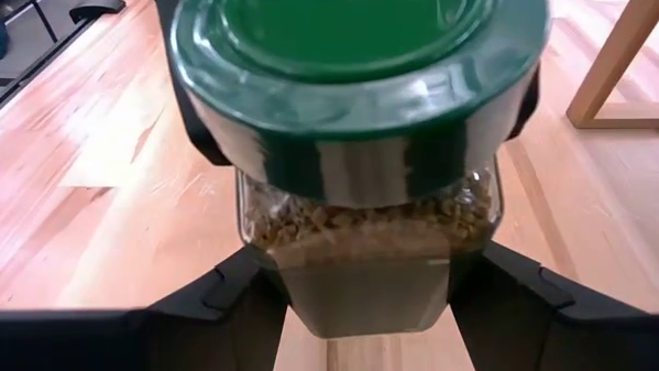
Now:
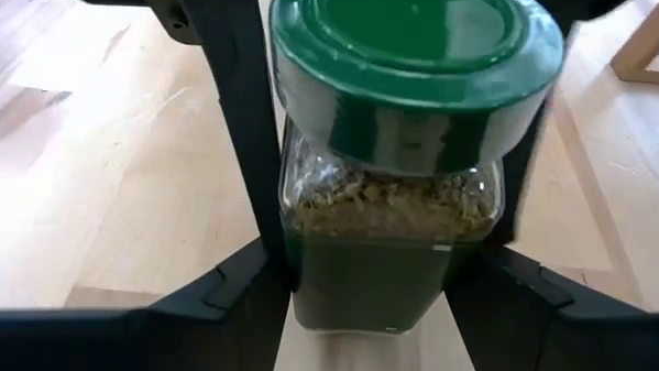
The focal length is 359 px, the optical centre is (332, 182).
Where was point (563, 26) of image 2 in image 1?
moved
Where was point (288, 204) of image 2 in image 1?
moved
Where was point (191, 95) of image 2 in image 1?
[206, 180]
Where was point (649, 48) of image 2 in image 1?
[595, 98]
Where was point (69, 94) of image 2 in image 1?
[109, 188]
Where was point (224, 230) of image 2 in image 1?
hidden
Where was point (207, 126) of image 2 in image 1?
[219, 206]
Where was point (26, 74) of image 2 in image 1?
[75, 175]
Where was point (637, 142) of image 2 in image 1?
[592, 185]
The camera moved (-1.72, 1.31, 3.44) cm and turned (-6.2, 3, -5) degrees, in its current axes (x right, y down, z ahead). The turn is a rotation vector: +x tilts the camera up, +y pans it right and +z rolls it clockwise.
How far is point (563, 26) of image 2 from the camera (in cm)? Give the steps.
In image 1: it moved, so can't triangulate
Depth by eye ≈ 7.5 cm
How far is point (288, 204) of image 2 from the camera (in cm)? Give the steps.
In image 1: it moved, so can't triangulate
Depth by eye ≈ 6.7 cm
